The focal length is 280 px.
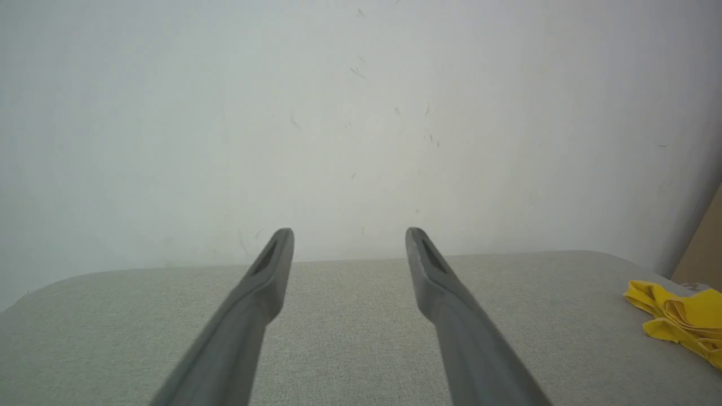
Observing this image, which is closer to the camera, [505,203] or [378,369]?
[378,369]

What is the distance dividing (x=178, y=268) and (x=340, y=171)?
1.087ft

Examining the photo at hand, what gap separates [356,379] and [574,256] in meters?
0.519

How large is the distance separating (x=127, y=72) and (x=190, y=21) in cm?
14.1

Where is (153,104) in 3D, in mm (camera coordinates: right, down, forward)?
(-365, -162, 486)

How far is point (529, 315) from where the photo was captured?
351mm

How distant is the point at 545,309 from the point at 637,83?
2.146ft

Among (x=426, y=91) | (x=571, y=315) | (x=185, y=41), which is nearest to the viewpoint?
(x=571, y=315)

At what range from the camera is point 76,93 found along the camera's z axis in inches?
18.06

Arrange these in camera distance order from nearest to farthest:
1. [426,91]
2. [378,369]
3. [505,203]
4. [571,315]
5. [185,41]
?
[378,369] < [571,315] < [185,41] < [426,91] < [505,203]

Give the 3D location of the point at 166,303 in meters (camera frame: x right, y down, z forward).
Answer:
(-0.249, 0.140, 0.354)

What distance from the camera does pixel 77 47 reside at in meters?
0.440

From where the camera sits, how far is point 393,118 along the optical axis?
567mm

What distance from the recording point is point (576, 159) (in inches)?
26.40

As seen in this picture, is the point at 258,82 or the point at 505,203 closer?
the point at 258,82

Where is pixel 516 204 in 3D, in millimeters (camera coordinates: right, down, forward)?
(386, 24, 681)

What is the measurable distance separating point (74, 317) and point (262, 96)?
0.420 meters

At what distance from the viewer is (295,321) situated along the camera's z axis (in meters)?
0.326

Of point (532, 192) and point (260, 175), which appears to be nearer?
point (260, 175)

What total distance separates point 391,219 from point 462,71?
342 mm

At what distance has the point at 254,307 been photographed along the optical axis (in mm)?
71

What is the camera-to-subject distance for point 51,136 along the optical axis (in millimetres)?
471

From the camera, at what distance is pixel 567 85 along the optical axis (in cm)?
61.0
